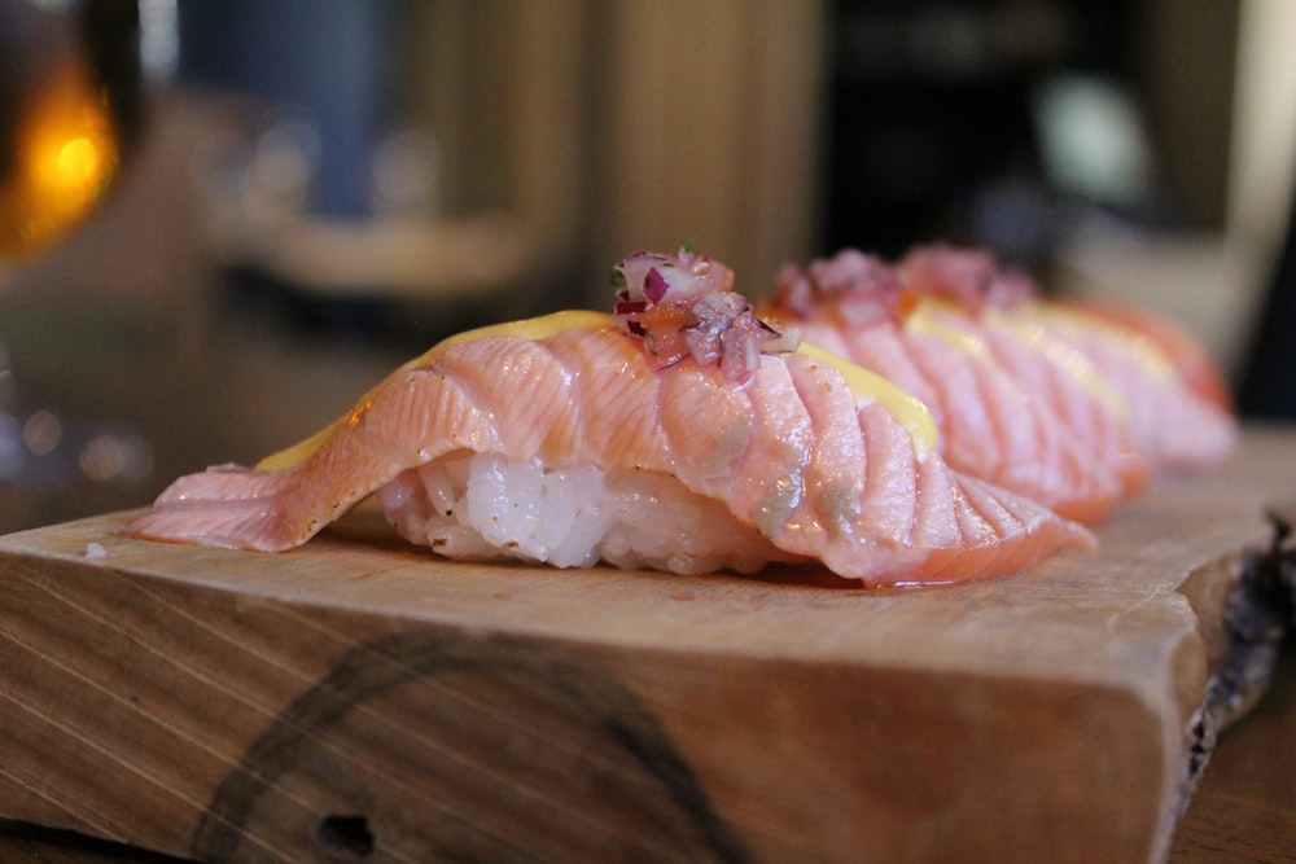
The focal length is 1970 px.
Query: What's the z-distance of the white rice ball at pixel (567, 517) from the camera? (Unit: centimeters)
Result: 19.0 cm
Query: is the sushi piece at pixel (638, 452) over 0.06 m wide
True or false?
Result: False
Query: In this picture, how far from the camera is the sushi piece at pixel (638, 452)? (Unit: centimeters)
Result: 18.7 cm
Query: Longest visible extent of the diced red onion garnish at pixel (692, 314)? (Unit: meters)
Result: 0.019 m
